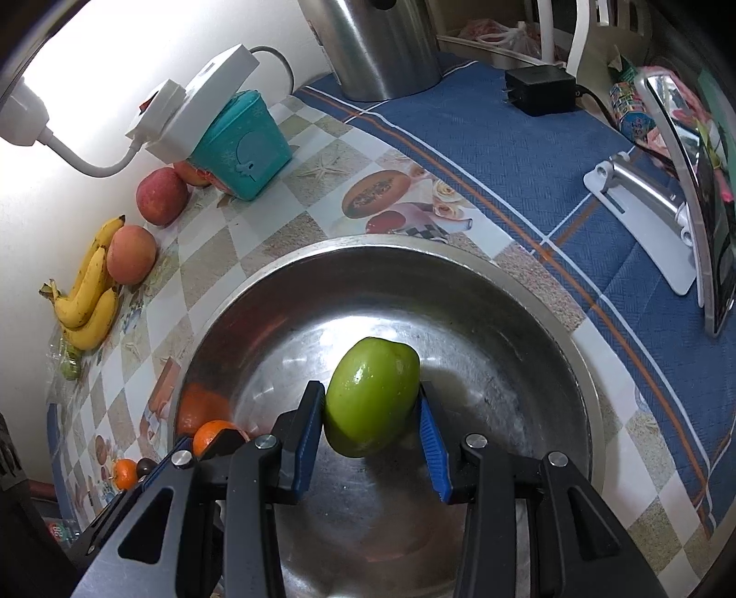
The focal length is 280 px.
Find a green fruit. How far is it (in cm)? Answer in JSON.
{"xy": [374, 385], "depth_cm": 9.9}
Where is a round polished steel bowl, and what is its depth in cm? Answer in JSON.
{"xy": [369, 530], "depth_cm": 11.6}
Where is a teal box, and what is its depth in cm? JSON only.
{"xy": [244, 148], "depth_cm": 18.7}
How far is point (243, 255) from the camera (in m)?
0.204
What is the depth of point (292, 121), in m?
0.267
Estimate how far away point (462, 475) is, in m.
0.067
